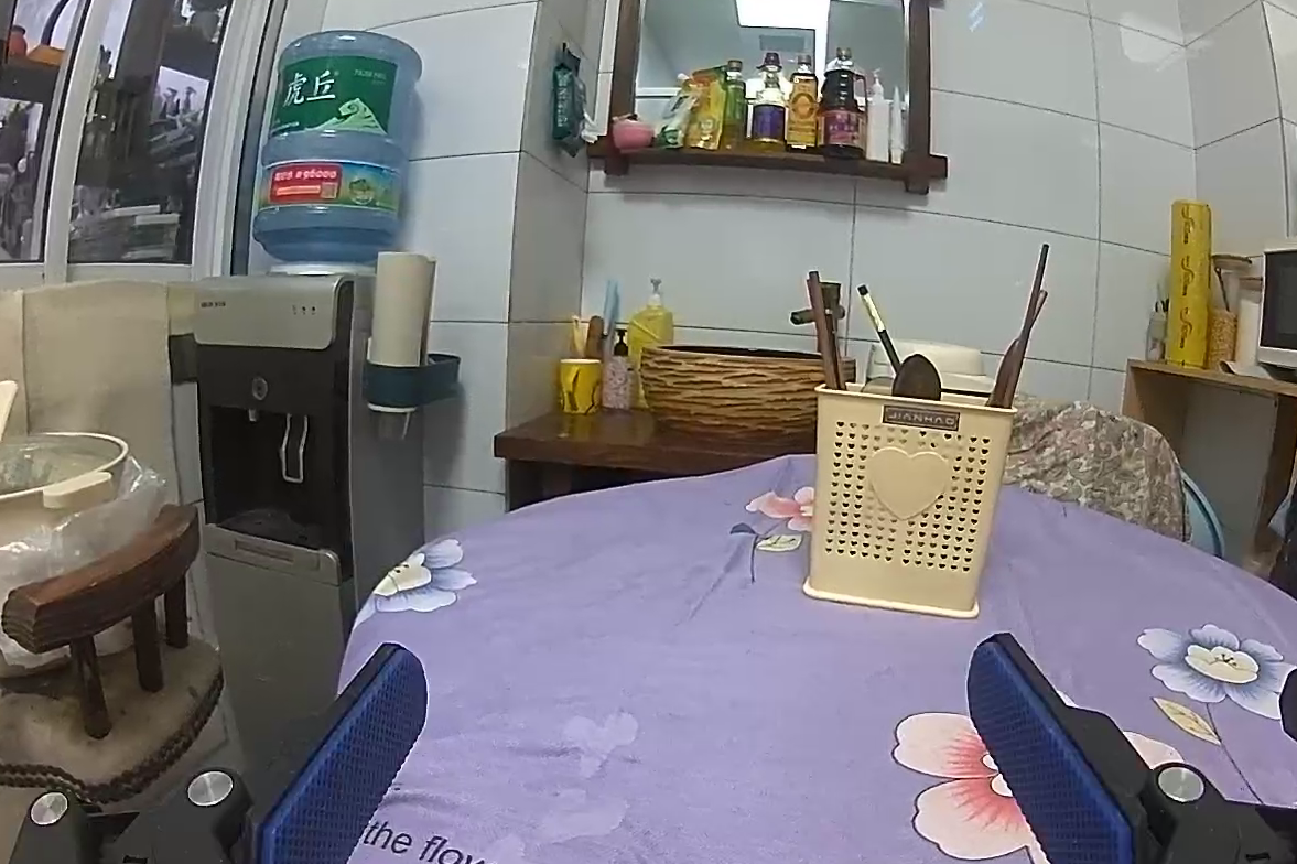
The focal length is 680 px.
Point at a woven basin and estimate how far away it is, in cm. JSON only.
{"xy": [698, 391], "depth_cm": 106.3}
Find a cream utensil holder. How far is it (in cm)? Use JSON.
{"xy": [906, 471], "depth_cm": 44.8}
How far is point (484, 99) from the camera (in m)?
1.03
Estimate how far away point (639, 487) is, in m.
0.75
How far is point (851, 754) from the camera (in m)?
0.30
